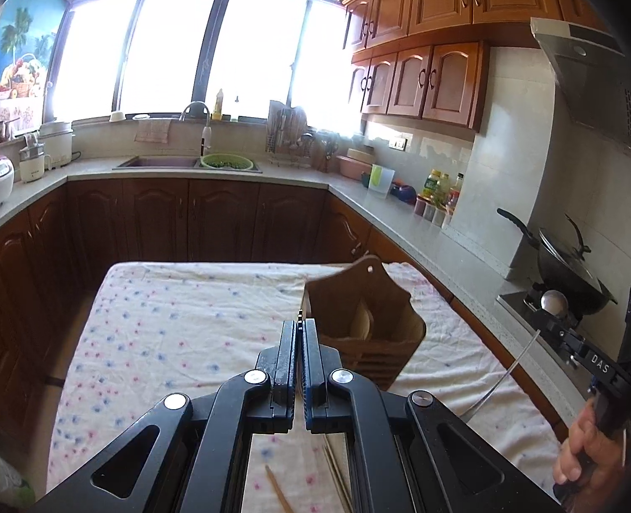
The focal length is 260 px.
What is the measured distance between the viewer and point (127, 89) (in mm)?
1220

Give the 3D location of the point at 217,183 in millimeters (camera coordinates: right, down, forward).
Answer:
(-468, -354, 1155)

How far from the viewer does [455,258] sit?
77.1 centimetres

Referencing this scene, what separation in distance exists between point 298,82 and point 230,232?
129.8 cm

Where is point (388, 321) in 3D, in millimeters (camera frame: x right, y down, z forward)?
(98, 85, 330)

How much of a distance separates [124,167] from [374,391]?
1461 millimetres

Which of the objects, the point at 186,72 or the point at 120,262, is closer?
the point at 120,262

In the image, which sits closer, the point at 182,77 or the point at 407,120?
the point at 407,120

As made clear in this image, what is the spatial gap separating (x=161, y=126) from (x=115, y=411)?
1696 millimetres

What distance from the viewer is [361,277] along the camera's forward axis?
31.0cm

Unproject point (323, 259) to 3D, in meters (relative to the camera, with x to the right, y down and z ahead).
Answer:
(0.041, 0.018, 1.384)

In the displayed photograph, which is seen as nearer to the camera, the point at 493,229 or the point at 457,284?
the point at 457,284

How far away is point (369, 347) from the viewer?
0.277 metres

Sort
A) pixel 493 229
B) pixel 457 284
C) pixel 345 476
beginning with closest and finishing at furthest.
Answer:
pixel 345 476, pixel 457 284, pixel 493 229

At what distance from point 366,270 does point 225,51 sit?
1957 mm

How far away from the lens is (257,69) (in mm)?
1509

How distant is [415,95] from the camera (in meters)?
1.036

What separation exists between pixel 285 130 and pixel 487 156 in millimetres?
1146

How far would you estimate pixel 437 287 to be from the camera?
0.673 meters

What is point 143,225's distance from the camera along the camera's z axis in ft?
3.629

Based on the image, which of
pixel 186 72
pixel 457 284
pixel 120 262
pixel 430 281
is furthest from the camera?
pixel 186 72

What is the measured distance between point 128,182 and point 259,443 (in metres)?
1.252

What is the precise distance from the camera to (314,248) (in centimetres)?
148.0
